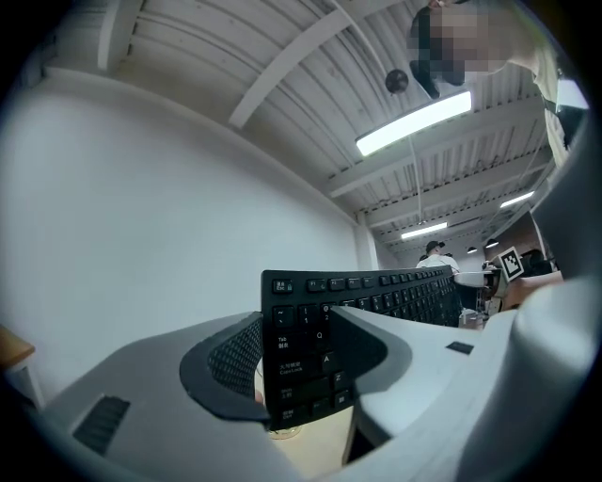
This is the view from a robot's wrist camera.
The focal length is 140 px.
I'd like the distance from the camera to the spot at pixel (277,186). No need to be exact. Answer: approximately 158 cm
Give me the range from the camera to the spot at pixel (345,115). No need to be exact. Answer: approximately 130 cm
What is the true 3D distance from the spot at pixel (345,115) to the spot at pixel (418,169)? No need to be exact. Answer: approximately 170 cm
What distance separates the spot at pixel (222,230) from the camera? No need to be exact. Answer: approximately 102 cm
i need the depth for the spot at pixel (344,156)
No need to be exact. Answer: approximately 190 cm
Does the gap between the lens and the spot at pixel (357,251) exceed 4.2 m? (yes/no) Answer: no
